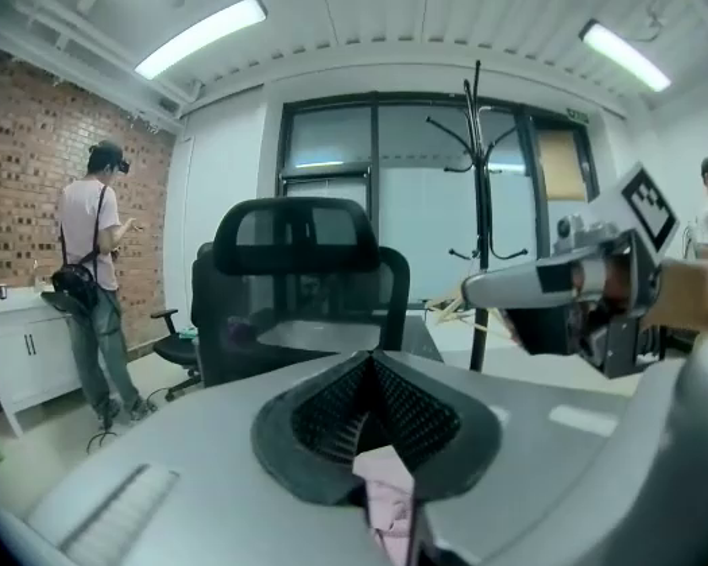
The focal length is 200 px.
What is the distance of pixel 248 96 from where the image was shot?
4.721ft

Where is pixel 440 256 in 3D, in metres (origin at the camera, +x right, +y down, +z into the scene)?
(0.771, -0.226, 1.704)

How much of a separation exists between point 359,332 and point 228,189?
6.125 ft

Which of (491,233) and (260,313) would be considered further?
(491,233)

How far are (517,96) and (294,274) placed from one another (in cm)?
265.8

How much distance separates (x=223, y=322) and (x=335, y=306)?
0.256 meters

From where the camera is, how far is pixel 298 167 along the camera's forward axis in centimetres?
170.9

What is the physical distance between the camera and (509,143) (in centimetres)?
144.4

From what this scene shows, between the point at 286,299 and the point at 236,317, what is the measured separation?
0.120 m

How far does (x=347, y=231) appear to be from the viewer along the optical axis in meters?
0.416

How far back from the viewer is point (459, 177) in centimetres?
156.0

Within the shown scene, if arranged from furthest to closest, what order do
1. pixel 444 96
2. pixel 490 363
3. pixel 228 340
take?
pixel 444 96, pixel 490 363, pixel 228 340

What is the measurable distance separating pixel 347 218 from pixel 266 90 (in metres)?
2.111

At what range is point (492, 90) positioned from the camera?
3.919 ft

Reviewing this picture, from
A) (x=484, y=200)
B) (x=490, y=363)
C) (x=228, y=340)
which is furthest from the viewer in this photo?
(x=490, y=363)

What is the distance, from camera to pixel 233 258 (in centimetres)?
40.0

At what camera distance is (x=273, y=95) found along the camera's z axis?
1438mm

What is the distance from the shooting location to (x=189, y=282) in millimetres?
1776

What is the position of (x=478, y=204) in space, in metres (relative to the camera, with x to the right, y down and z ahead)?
(0.421, -0.262, 0.581)

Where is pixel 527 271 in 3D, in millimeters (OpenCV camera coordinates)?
(112, -4, 105)

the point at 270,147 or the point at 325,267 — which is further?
the point at 270,147

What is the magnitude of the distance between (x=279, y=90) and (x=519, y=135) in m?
2.580

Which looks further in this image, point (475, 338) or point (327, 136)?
point (327, 136)
